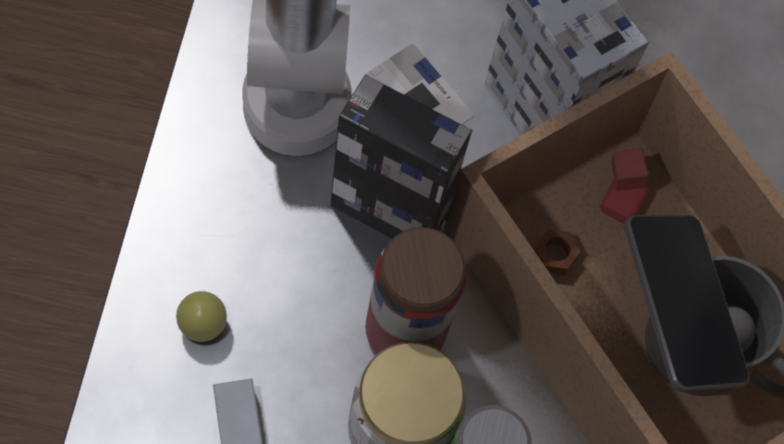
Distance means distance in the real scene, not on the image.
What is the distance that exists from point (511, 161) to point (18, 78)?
4.285ft

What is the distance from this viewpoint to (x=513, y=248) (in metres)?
1.10

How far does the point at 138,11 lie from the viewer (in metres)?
2.31

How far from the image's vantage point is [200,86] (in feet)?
4.14

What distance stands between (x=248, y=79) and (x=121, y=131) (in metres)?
1.13

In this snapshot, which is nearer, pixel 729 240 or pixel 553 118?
pixel 553 118

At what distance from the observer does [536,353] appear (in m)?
1.18

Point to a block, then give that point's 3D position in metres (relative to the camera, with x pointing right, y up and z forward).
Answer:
[630,169], at (0.194, 0.043, 1.209)

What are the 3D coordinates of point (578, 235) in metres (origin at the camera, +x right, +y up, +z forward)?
(0.155, -0.011, 1.233)

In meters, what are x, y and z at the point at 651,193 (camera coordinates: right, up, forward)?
(0.219, 0.024, 1.252)

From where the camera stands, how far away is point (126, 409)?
115.4 cm

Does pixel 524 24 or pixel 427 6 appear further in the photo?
pixel 427 6

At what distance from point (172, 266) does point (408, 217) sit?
19.7 centimetres

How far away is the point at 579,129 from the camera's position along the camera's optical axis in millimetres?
1168

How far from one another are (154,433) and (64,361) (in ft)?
3.24

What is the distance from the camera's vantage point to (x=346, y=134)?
42.96 inches

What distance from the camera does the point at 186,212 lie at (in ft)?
4.00

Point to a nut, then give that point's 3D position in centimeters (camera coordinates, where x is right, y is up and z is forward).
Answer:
[560,240], at (13.9, -1.6, 121.9)

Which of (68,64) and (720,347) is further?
(68,64)
